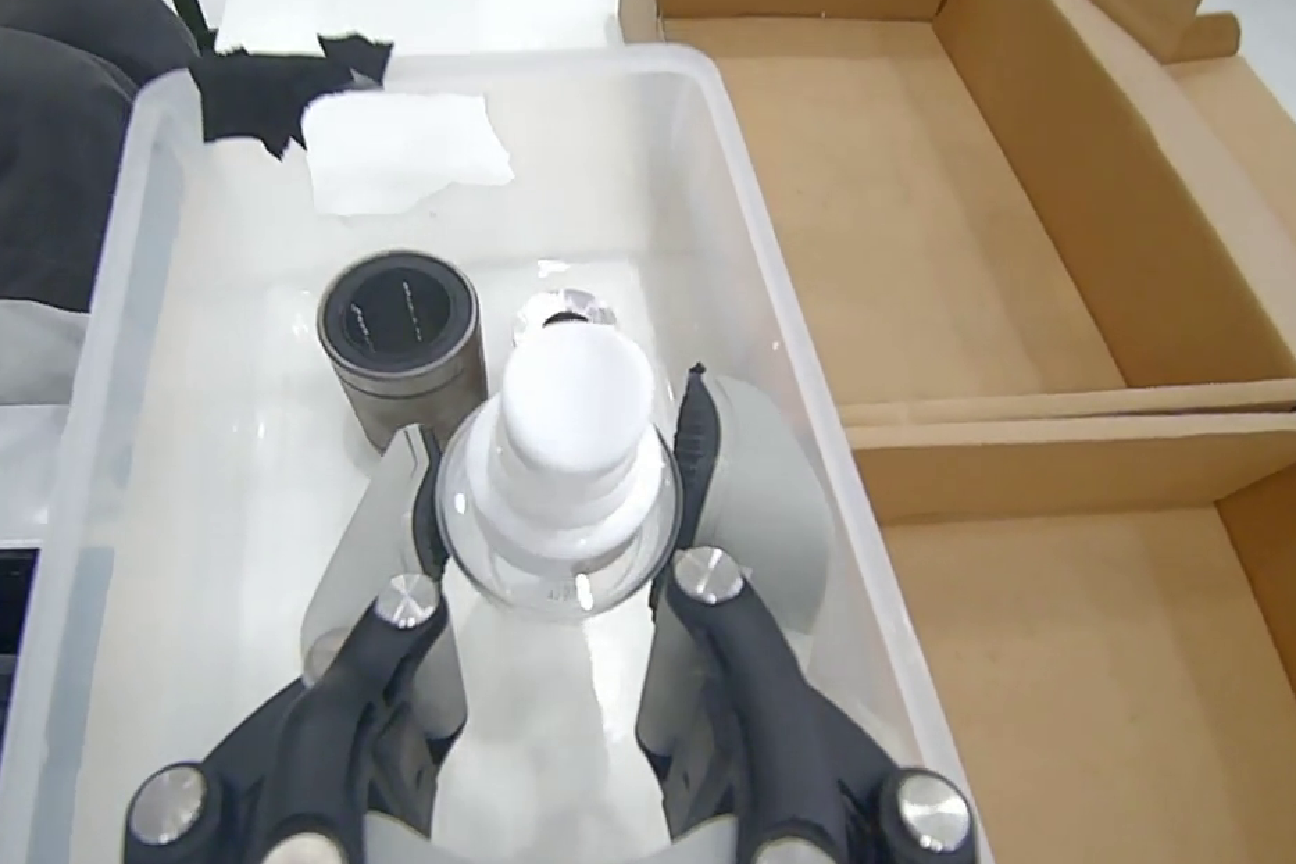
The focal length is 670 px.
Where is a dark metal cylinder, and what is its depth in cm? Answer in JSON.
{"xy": [402, 317], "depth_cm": 23.9}
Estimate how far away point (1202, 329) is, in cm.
26.2
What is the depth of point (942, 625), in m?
0.245
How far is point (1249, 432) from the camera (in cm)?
21.1
